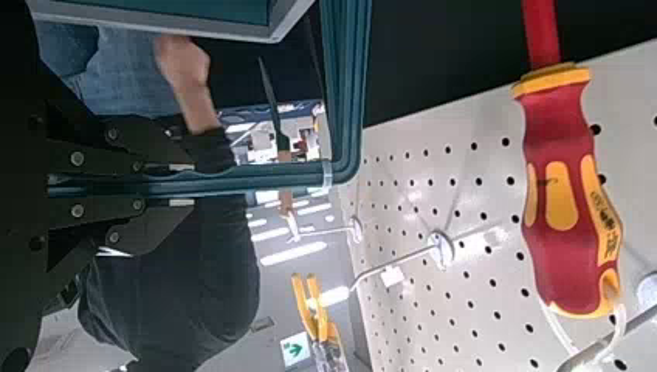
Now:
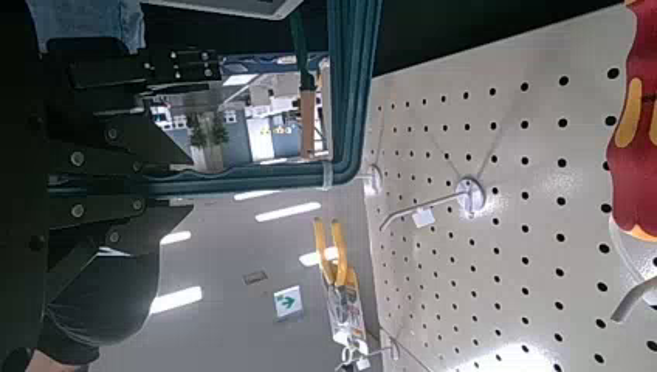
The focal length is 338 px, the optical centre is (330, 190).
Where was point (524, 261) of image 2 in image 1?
[496, 315]
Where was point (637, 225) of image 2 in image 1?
[553, 300]
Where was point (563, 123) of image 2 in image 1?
[510, 181]
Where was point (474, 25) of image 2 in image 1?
[428, 87]
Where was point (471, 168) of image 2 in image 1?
[439, 222]
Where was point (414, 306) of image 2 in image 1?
[404, 360]
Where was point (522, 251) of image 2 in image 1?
[494, 306]
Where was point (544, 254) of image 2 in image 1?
[513, 310]
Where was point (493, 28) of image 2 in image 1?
[444, 90]
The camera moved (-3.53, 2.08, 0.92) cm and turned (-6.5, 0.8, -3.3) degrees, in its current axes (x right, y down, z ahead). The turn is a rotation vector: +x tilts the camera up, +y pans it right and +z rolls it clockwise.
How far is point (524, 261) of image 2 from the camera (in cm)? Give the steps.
In image 1: (496, 315)
Lens distortion: small
Corrected for the turn = (496, 315) rotated by (6.5, -0.8, 3.3) degrees = (478, 281)
Disparity in x = 478 - 524 = -46 px
Pixels from centre = 478 - 330 = 148 px
Depth = (focal length * move right - pixels from centre * move ahead) / disparity = (338 * (-3.53) - 148 * 0.92) / (-46) = (-1193.14 - 136.16) / (-46) = -1329.3 / (-46) = 28.9 cm
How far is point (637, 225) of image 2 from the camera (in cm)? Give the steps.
In image 1: (553, 300)
Lens distortion: small
Corrected for the turn = (553, 300) rotated by (6.5, -0.8, 3.3) degrees = (534, 270)
Disparity in x = 534 - 637 = -103 px
Pixels from centre = 534 - 330 = 204 px
Depth = (focal length * move right - pixels from centre * move ahead) / disparity = (338 * (-3.53) - 204 * 0.92) / (-103) = (-1193.14 - 187.68) / (-103) = -1380.82 / (-103) = 13.4 cm
